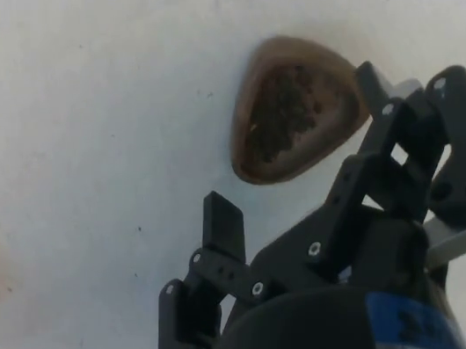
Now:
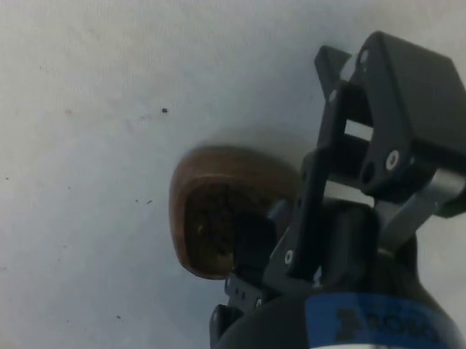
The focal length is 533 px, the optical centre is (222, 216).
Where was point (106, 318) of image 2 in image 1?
[127, 228]
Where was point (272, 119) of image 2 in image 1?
[348, 19]
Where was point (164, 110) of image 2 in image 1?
out of view
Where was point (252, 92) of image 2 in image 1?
out of view
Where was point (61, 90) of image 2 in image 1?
out of view
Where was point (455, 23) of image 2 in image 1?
out of view
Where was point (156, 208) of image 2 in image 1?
[214, 103]
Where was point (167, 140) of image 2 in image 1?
[248, 26]
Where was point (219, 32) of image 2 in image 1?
out of view
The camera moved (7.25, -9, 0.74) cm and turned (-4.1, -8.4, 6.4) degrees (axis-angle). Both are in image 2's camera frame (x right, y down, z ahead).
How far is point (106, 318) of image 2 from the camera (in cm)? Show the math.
In image 1: (127, 228)
Lens distortion: small
Without the rotation = (127, 228) rotated by (4.1, 8.4, -6.4) degrees = (206, 196)
Parallax in y = 196 − 318 = -122 px
Pixels from centre = 196 − 216 = -20 px
Depth = (focal length × move down − pixels from centre × move ahead) / parallax = (533 × (-9) − (-20) × 0.74) / (-122) = (-4797 − (-14.8)) / (-122) = -4782.2 / (-122) = 39.2 cm
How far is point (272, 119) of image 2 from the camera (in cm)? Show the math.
In image 1: (348, 19)
Lens distortion: small
Without the rotation = (348, 19) rotated by (4.1, 8.4, -6.4) degrees = (412, -54)
Parallax in y = -54 − 119 = -173 px
Pixels from centre = -54 − 216 = -270 px
Depth = (focal length × move down − pixels from centre × move ahead) / parallax = (533 × (-9) − (-270) × 0.74) / (-173) = (-4797 − (-199.8)) / (-173) = -4597.2 / (-173) = 26.6 cm
